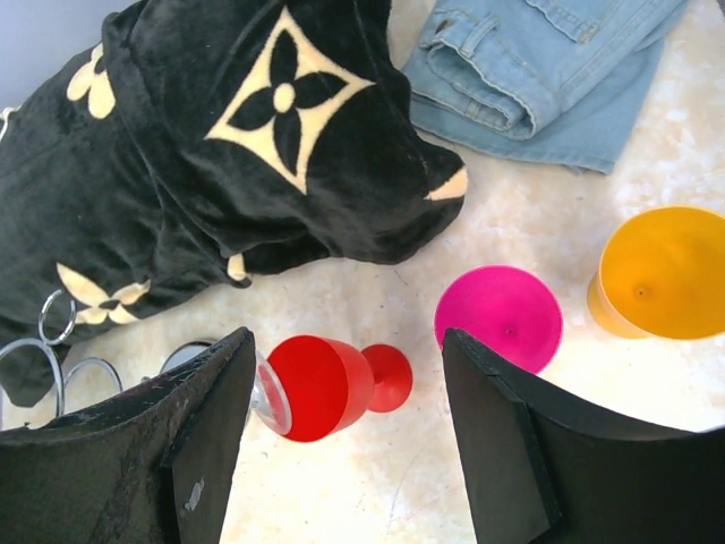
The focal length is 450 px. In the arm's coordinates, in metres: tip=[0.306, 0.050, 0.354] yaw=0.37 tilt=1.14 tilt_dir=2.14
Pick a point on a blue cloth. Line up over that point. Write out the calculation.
Blue cloth: at (525, 79)
Going straight down, the gripper lands at: (485, 364)
Offset right in the picture ~ 0.063 m
Offset up in the picture ~ 0.276 m
Picture right, in the arm's axes = (cos(yaw), sin(yaw)) = (cos(0.37), sin(0.37)) = (0.932, 0.362)
Picture up, in the arm's axes = (-sin(yaw), cos(yaw)) = (-0.362, 0.932)
Move = offset right * picture right + offset up * picture up = 0.063 * (0.932, 0.362) + 0.276 * (-0.362, 0.932) = (-0.041, 0.280) m
New position = tip + move = (0.306, 0.050) + (-0.041, 0.280) = (0.265, 0.330) m
Length of the move = sqrt((-0.041)**2 + 0.280**2) = 0.283 m
Already lined up (within 0.02 m)? 0.283 >= 0.02, so no
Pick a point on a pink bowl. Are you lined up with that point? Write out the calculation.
Pink bowl: at (502, 305)
Going straight down, the gripper lands at: (485, 364)
Offset right in the picture ~ 0.034 m
Offset up in the picture ~ 0.035 m
Picture right, in the arm's axes = (cos(yaw), sin(yaw)) = (cos(0.37), sin(0.37)) = (0.932, 0.362)
Picture up, in the arm's axes = (-sin(yaw), cos(yaw)) = (-0.362, 0.932)
Move = offset right * picture right + offset up * picture up = 0.034 * (0.932, 0.362) + 0.035 * (-0.362, 0.932) = (0.019, 0.045) m
New position = tip + move = (0.306, 0.050) + (0.019, 0.045) = (0.325, 0.095) m
Length of the move = sqrt(0.019**2 + 0.045**2) = 0.049 m
Lined up (within 0.02 m)? 0.049 >= 0.02, so no
